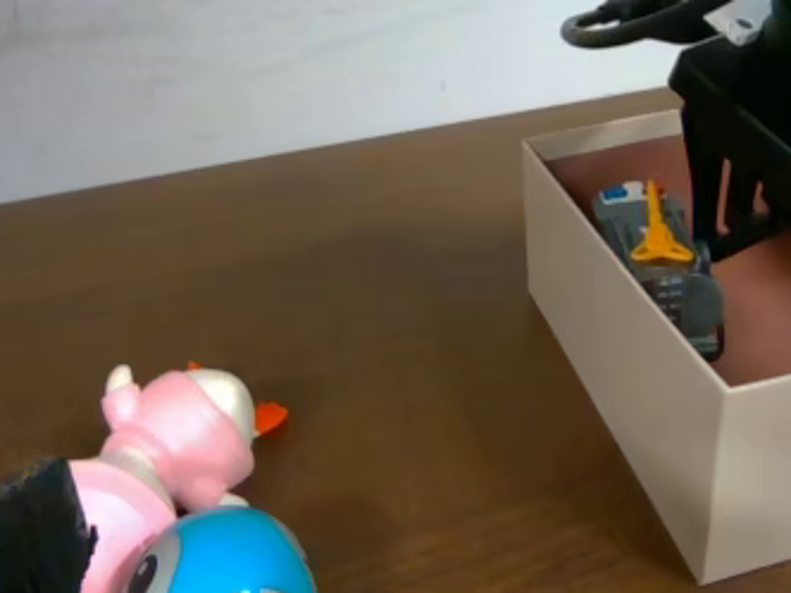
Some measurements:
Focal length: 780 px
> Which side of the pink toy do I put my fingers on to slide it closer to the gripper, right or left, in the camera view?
Left
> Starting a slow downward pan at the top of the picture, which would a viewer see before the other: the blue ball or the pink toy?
The pink toy
